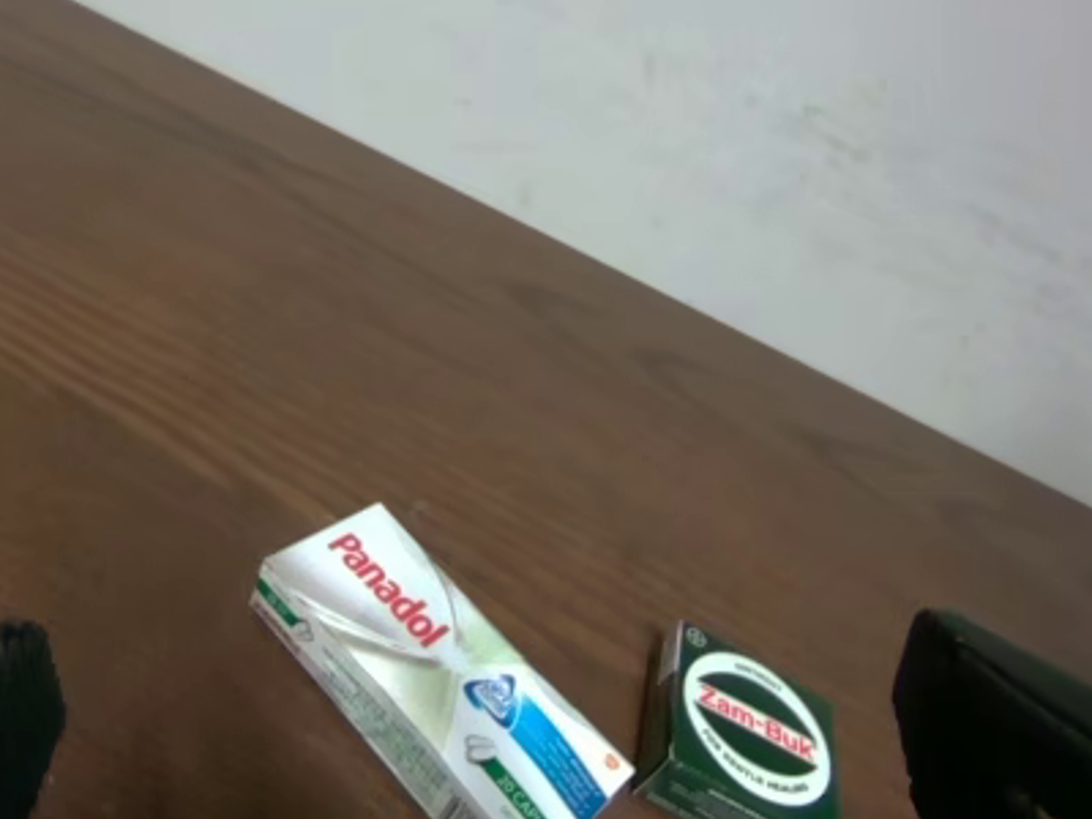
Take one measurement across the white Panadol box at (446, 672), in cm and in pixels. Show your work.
Real size ≈ 4.9 cm
Opposite edges: (372, 744), (492, 629)
Size in the image = √((492 - 372)² + (744 - 629)²) = 166 px
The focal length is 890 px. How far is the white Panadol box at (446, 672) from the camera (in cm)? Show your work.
Distance = focal length · real size / size in the image = 890 · 4.9 / 166 = 26.3 cm
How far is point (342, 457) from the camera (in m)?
0.36
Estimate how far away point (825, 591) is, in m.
0.41
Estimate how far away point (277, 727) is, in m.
0.26
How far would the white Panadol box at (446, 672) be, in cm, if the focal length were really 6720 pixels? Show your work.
Distance = focal length · real size / size in the image = 6720 · 4.9 / 166 = 198.4 cm
